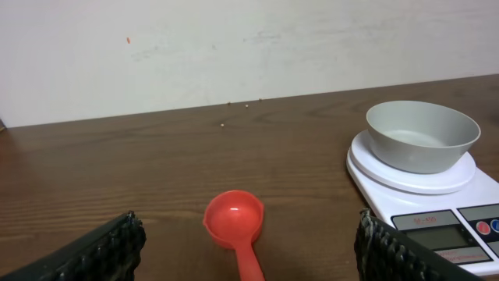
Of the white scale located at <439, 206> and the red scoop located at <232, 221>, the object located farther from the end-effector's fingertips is the white scale.
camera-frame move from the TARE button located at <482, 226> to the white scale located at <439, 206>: 2.7 cm to the left, 1.5 cm up and 2.0 cm forward
